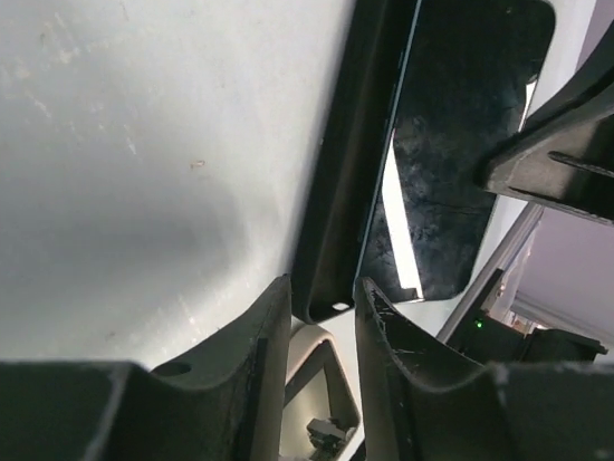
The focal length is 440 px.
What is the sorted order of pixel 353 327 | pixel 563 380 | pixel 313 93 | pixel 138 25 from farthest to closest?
1. pixel 353 327
2. pixel 313 93
3. pixel 138 25
4. pixel 563 380

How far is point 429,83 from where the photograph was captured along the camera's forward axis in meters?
0.17

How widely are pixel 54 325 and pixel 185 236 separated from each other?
41 mm

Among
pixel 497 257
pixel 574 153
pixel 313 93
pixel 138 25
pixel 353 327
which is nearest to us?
pixel 138 25

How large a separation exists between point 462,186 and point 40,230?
0.17 m

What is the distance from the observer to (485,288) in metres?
0.56

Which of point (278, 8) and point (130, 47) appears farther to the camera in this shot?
point (278, 8)

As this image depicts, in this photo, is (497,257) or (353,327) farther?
(497,257)

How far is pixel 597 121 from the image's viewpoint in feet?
0.67

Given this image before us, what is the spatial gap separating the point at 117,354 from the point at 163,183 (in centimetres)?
5.3

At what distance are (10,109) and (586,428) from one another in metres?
0.10

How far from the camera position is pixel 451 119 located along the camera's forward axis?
0.18 metres

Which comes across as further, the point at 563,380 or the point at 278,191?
the point at 278,191

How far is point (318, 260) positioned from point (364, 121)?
0.06m

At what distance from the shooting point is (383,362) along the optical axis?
0.08 m

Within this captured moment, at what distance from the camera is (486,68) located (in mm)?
179

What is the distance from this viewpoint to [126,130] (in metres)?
0.11

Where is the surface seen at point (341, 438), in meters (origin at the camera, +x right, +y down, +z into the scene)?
(0.023, 0.141, 0.293)

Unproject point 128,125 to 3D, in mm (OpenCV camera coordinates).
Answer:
(-43, -25, 107)

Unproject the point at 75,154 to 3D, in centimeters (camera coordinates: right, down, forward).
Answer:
(-5.2, -1.7, 10.0)

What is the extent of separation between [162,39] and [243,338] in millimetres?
72

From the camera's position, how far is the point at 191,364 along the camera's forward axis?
77 millimetres

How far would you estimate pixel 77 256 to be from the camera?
0.11 m
